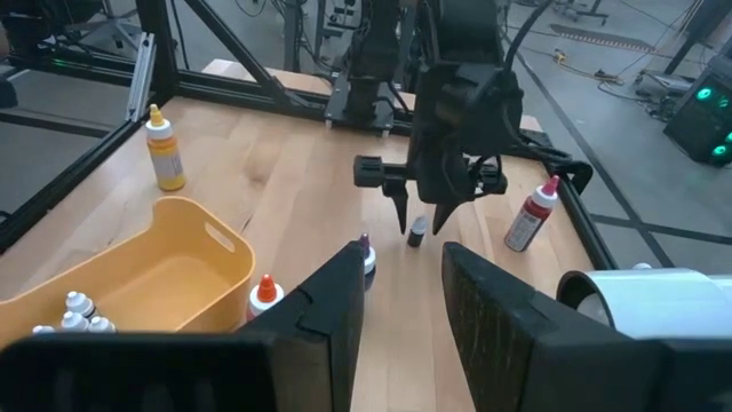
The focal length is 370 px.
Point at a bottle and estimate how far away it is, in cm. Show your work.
Position in the image: (540, 201)
Edges: (511, 247), (557, 178)
Size in the image = √((557 − 511)² + (247 − 178)²) = 83 px
Real size ≈ 11.3 cm
Depth = focal length × real size / size in the image = 370 × 11.3 / 83 = 50.4 cm
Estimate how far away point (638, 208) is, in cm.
218.6
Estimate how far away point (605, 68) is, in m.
3.73
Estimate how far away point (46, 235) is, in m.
0.42
